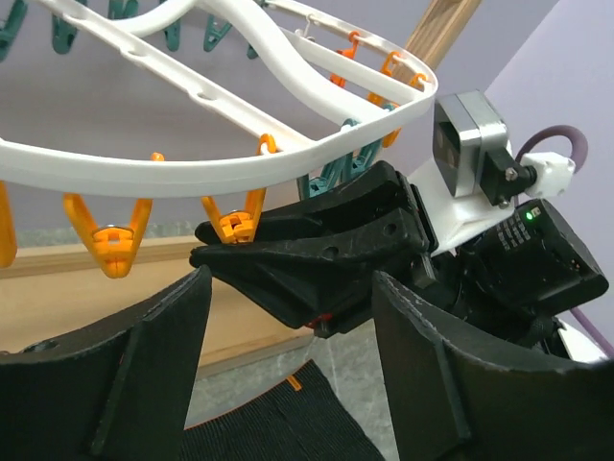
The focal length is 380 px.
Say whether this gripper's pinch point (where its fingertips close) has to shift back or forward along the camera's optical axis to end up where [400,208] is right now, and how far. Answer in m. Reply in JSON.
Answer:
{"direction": "forward", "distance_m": 0.041}

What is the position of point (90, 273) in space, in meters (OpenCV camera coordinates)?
(-0.344, 0.064, 0.596)

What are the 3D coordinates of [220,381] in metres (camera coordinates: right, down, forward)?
(-0.132, 0.229, 0.576)

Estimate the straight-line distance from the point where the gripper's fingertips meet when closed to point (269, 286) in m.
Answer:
0.080

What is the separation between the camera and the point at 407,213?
193 millimetres

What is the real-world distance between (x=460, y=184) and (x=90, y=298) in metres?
0.571

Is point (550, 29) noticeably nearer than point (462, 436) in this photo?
No

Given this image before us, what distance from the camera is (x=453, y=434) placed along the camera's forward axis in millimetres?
68

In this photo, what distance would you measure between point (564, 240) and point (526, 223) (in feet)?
0.073

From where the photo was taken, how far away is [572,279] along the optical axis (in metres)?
0.211

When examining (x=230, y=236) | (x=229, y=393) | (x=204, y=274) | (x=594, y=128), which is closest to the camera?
(x=204, y=274)

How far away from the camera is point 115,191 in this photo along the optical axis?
5.65 inches

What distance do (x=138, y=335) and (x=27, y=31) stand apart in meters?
0.513

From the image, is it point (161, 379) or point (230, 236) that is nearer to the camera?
point (161, 379)

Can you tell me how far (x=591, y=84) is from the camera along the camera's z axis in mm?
730

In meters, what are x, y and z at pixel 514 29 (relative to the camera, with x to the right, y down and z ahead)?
(0.437, -0.425, 0.776)

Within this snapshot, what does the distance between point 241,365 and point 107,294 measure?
0.784 feet

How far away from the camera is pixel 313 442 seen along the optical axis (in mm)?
570

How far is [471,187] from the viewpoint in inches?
7.48

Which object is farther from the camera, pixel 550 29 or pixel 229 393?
pixel 550 29

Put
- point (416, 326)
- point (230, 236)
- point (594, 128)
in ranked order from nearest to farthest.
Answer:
point (416, 326), point (230, 236), point (594, 128)

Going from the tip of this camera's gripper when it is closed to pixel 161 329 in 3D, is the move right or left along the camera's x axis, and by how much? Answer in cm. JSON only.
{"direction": "left", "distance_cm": 3.3}

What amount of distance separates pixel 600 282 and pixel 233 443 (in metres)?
0.487

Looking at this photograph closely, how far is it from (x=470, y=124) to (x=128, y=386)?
6.77 inches

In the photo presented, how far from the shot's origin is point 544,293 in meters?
0.224

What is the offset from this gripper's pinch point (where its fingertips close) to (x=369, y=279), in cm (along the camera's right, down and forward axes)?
(4.0, 0.7, 5.3)

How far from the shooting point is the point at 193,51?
527 mm
